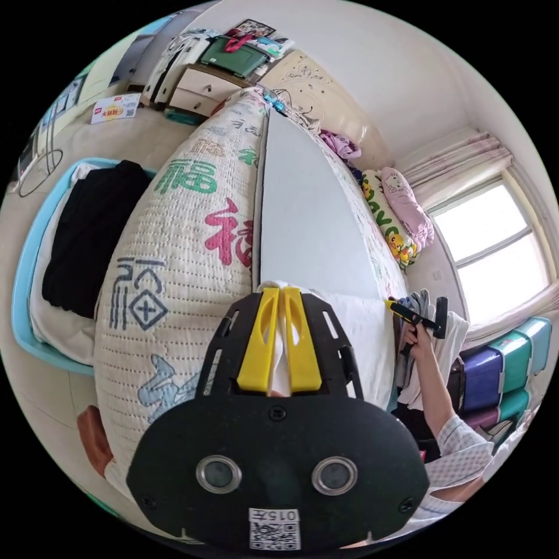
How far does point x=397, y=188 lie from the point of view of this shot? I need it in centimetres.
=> Close to 112.3 cm.
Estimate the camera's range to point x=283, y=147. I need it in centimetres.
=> 43.1 cm, roughly.
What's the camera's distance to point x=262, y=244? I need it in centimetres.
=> Maybe 21.8 cm.
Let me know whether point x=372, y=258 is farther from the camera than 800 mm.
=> no
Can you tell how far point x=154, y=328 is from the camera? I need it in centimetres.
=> Maybe 11.6 cm.
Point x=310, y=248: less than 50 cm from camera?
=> yes
